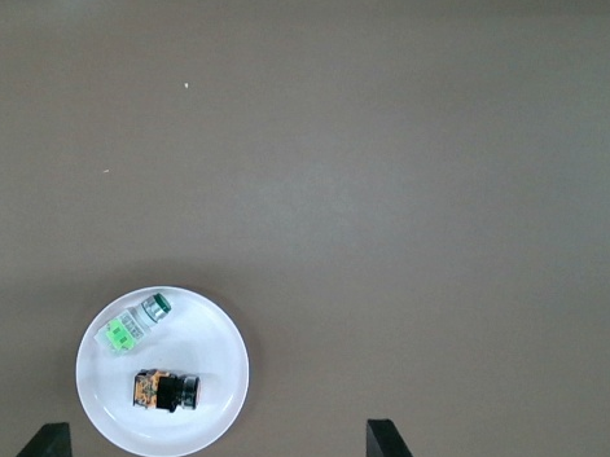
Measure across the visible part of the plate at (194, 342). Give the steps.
Physical size ≈ 18.4 cm
Edge pixels: (77, 372), (248, 372)
Apparent size = 248 - 77 = 171 px
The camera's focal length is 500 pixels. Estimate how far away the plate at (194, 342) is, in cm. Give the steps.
Depth = focal length · physical size / apparent size = 500 · 18.4 / 171 = 53.8 cm
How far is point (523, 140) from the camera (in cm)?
56.1
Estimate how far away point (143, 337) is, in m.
0.524
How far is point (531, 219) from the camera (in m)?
0.561
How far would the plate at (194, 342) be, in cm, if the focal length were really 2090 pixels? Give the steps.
Depth = focal length · physical size / apparent size = 2090 · 18.4 / 171 = 224.9 cm
